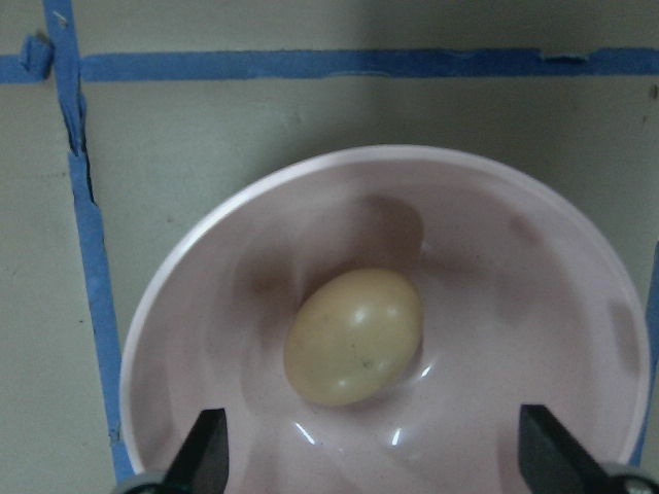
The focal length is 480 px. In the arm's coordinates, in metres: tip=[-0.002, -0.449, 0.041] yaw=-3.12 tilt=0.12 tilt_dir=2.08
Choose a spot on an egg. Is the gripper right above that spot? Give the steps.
Egg: pixel (353, 333)
Spot straight below the gripper: (364, 399)
Offset right in the image ≈ -0.003 m
Offset up in the image ≈ 0.026 m
Image right, in the arm's axes = (cos(yaw), sin(yaw)) = (cos(-3.12), sin(-3.12)) = (-1.000, -0.022)
Image up, in the arm's axes = (-sin(yaw), cos(yaw)) = (0.022, -1.000)
Move = offset right * image right + offset up * image up = -0.003 * (-1.000, -0.022) + 0.026 * (0.022, -1.000) = (0.004, -0.026) m
Goal = tip + move = (-0.002, -0.449) + (0.004, -0.026) = (0.002, -0.475) m
Distance to move = sqrt(0.004^2 + (-0.026)^2) = 0.026 m
Lined up (within 0.02 m)? 0.026 >= 0.02, so no
